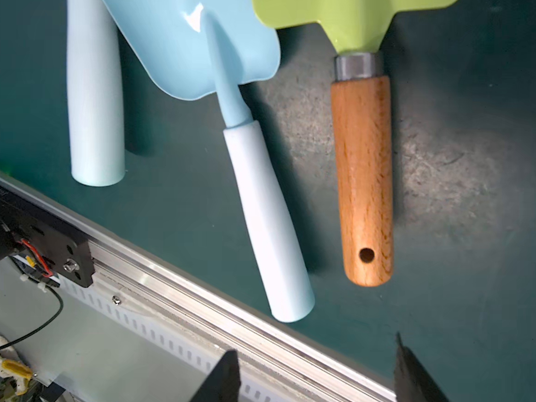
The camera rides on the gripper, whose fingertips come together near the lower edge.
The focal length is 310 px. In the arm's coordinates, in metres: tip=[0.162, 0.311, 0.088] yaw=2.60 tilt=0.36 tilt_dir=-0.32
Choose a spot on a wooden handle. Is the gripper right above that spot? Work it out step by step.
Wooden handle: pixel (363, 175)
Going straight down, the gripper lands at: (359, 271)
Error right in the picture ≈ -0.004 m
Error up in the picture ≈ 0.037 m
Picture right, in the arm's axes = (cos(yaw), sin(yaw)) = (cos(2.60), sin(2.60)) = (-0.857, 0.516)
Picture up, in the arm's axes = (-sin(yaw), cos(yaw)) = (-0.516, -0.857)
Move = error right * picture right + error up * picture up = -0.004 * (-0.857, 0.516) + 0.037 * (-0.516, -0.857) = (-0.016, -0.034) m
Goal = tip + move = (0.162, 0.311) + (-0.016, -0.034) = (0.146, 0.277) m
Length of the move = sqrt((-0.016)^2 + (-0.034)^2) = 0.038 m
Lined up (within 0.02 m)? 0.038 >= 0.02, so no
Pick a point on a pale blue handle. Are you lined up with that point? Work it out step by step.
Pale blue handle: pixel (270, 224)
Going straight down, the gripper lands at: (359, 271)
Error right in the picture ≈ -0.048 m
Error up in the picture ≈ 0.003 m
Picture right, in the arm's axes = (cos(yaw), sin(yaw)) = (cos(2.60), sin(2.60)) = (-0.857, 0.516)
Picture up, in the arm's axes = (-sin(yaw), cos(yaw)) = (-0.516, -0.857)
Move = error right * picture right + error up * picture up = -0.048 * (-0.857, 0.516) + 0.003 * (-0.516, -0.857) = (0.040, -0.027) m
Goal = tip + move = (0.162, 0.311) + (0.040, -0.027) = (0.202, 0.284) m
Length of the move = sqrt(0.040^2 + (-0.027)^2) = 0.048 m
Lined up (within 0.02 m)? 0.048 >= 0.02, so no
